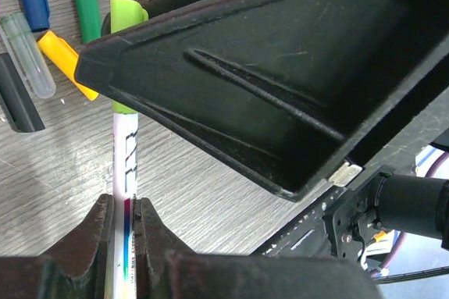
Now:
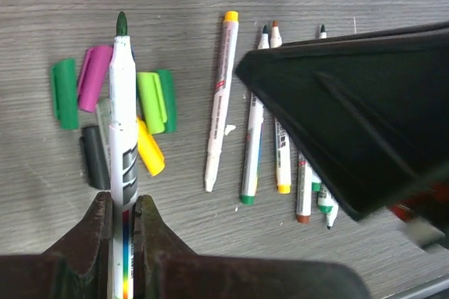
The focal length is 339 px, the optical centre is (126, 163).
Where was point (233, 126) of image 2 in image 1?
hidden
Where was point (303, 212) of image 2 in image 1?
hidden
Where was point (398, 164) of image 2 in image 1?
moved
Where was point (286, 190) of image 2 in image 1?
hidden
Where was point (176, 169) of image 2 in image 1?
hidden
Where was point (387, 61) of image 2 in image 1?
moved
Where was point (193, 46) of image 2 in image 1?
out of view
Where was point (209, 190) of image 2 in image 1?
hidden
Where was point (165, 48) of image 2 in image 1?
out of view
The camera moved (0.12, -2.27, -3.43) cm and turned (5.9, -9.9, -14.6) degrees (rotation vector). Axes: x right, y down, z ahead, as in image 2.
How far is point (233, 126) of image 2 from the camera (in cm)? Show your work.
Same point in image 1: hidden, so can't triangulate
Depth by eye ≈ 25.4 cm
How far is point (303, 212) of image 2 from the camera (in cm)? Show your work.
Same point in image 1: hidden, so can't triangulate
Depth by eye ≈ 27.6 cm
